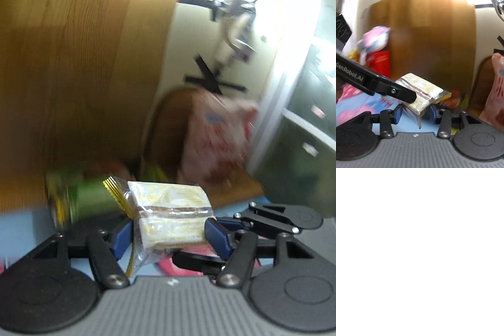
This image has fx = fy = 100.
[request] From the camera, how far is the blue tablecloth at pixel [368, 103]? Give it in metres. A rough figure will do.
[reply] 0.36m
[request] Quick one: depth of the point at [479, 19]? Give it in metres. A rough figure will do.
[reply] 0.24m
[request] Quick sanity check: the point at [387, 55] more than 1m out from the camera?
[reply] no
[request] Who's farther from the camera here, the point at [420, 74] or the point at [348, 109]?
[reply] the point at [420, 74]
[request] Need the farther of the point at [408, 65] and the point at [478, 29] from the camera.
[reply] the point at [408, 65]
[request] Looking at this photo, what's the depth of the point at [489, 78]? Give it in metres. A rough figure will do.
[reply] 0.28m
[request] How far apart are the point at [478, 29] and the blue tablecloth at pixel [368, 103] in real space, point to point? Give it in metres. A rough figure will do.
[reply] 0.52m
